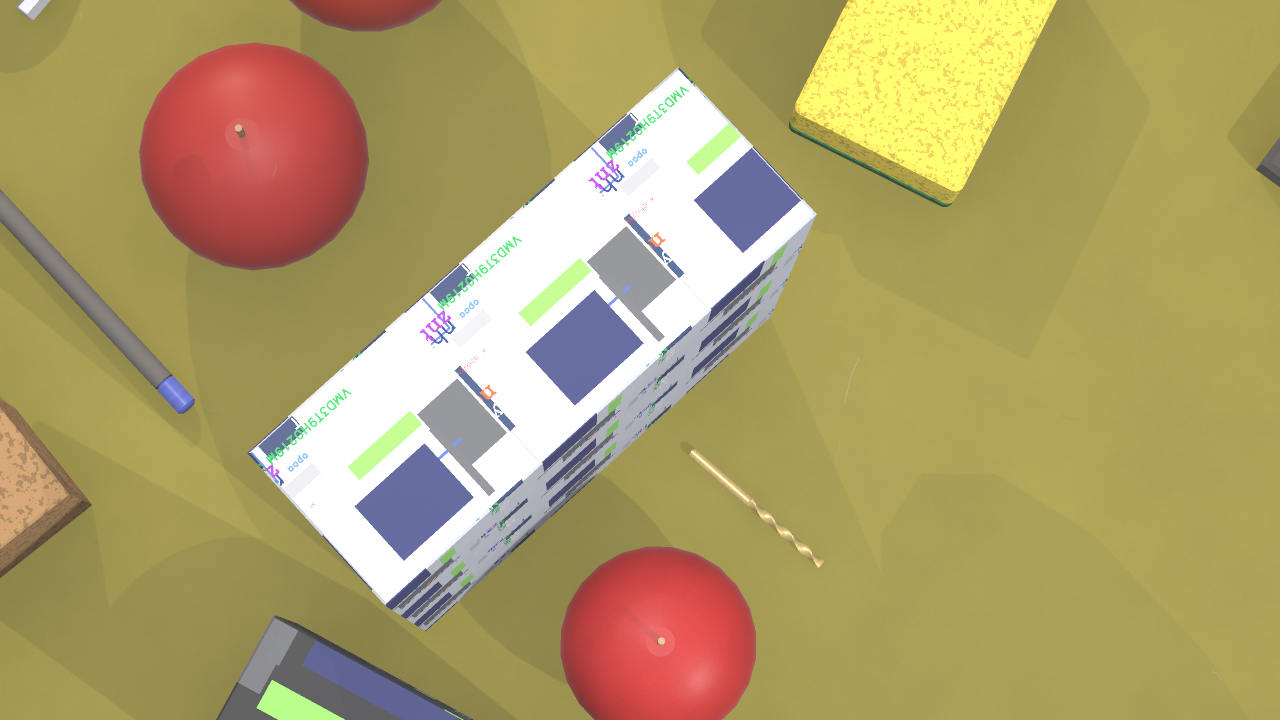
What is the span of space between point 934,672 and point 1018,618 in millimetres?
37

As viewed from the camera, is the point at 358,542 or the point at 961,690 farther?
the point at 961,690

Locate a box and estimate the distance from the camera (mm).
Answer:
(542, 353), 822 mm

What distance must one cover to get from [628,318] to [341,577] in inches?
9.52

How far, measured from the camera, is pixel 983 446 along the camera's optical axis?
1.03m

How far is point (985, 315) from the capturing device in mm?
1038

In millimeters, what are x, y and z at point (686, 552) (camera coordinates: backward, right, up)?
(-985, 16, -68)

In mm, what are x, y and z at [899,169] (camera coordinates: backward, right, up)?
(-1019, 95, 70)

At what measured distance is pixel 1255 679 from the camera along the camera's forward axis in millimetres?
1022

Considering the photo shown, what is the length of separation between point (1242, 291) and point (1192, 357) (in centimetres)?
3.2

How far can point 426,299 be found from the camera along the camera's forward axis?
82.3 centimetres

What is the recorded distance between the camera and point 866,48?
101.6 centimetres

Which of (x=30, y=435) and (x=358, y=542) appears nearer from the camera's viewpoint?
(x=358, y=542)

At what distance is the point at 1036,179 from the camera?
41.15 inches

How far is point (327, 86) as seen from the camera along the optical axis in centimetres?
98.5

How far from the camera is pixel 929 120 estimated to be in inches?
39.88

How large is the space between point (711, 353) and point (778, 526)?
0.298ft

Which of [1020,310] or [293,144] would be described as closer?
[293,144]
